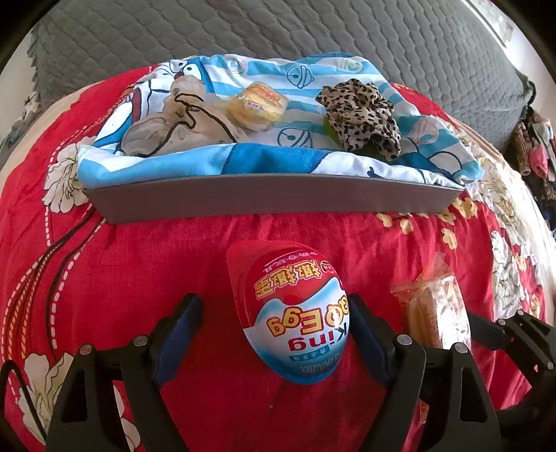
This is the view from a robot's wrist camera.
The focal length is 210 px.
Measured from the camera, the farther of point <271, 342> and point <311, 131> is point <311, 131>.
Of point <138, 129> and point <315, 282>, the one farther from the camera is point <138, 129>.
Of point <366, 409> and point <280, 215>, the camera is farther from point <280, 215>.
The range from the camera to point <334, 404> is 8.3 cm.
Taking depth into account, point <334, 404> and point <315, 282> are 7.1 cm apart.
